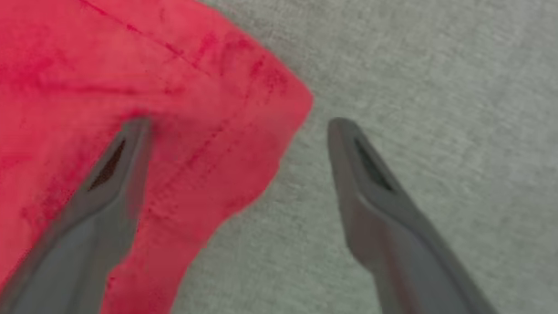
is the spot at x=196, y=101 behind the spot at x=402, y=282 depth-wise
True or false?
True.

Guess how far the spot at x=132, y=101 is from the lens.
It's 117mm away.

Need depth of the spot at x=310, y=7 from the camera.
Looks like 124mm.

Quick one: depth of the spot at x=236, y=5?
120mm from the camera.

